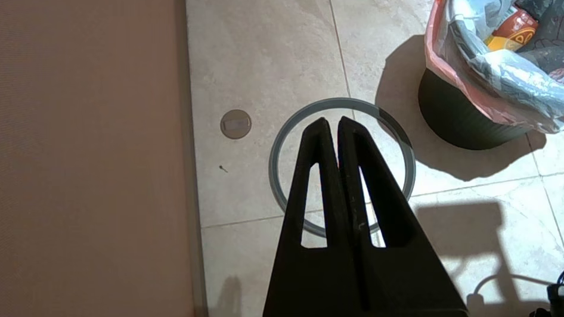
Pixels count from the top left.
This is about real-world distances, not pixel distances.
Between point (444, 117) and point (499, 286), the distance is 11.5 inches.
The range from the camera to point (217, 171) is 27.6 inches.
Between point (444, 117) and point (120, 1), the one that comes first in depth is point (120, 1).
Between point (287, 23) and point (499, 286), the object deeper in the scene is point (287, 23).
